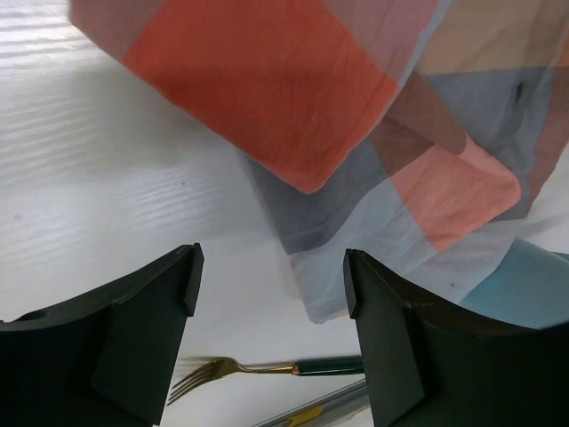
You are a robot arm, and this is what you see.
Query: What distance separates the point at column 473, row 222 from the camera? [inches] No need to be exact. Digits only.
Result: 9
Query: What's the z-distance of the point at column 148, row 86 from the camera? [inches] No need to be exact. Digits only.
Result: 6
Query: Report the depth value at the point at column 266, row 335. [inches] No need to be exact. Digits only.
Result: 11
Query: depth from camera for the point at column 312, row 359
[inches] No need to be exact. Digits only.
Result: 12
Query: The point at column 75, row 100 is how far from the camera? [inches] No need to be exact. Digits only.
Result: 6
